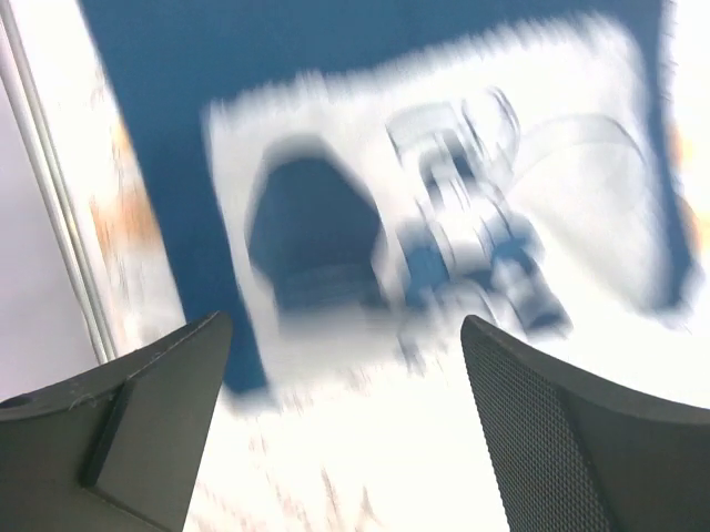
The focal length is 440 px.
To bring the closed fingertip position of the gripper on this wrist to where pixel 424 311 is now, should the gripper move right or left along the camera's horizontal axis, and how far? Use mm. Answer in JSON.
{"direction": "right", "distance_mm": 41}

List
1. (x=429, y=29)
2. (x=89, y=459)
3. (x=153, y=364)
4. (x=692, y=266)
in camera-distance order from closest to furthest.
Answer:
(x=89, y=459), (x=153, y=364), (x=429, y=29), (x=692, y=266)

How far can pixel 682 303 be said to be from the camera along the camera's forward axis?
0.214 metres

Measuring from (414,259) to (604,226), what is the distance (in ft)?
0.301

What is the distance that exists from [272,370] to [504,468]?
0.483 feet

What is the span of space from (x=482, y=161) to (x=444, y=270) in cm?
5.5

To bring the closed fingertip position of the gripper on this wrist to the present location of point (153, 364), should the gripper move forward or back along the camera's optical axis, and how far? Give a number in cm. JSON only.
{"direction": "back", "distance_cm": 5.4}

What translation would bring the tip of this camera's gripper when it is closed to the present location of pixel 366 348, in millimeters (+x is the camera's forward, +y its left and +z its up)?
(77, -12, -23)

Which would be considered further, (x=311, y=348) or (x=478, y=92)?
(x=311, y=348)

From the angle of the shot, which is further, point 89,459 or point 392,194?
point 392,194

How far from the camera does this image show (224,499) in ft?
0.831

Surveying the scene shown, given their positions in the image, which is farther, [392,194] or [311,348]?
[311,348]

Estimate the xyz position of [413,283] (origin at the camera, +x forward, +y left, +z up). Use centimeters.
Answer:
(21.6, -3.3, -0.6)

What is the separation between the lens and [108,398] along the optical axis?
0.252 ft

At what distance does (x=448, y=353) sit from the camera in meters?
0.226

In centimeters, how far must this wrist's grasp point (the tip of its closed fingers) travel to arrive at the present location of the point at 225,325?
4.0

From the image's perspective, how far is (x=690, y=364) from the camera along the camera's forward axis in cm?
22.2

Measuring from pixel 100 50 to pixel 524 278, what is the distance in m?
0.224

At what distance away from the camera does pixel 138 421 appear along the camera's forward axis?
8.7cm

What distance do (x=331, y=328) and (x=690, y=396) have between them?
192 mm

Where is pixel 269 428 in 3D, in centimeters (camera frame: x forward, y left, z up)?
(24.0, 4.3, -8.8)

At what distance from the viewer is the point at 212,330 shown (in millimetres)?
133

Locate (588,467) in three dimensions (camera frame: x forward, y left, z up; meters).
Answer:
(0.070, -0.040, -0.032)

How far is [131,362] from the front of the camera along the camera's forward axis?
9.6cm

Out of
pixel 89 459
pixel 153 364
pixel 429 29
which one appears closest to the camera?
pixel 89 459

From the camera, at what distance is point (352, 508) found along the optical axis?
251 millimetres

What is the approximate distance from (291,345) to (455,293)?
3.47 inches
